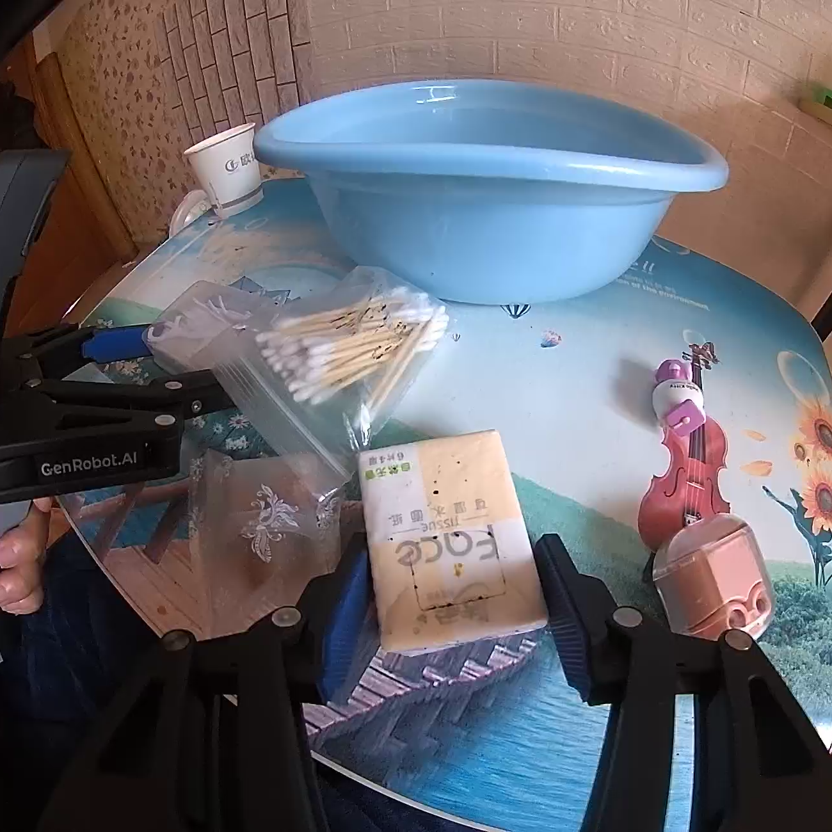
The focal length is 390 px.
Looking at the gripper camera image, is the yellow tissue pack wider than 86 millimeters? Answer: No
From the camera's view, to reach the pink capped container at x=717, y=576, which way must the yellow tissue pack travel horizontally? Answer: Right
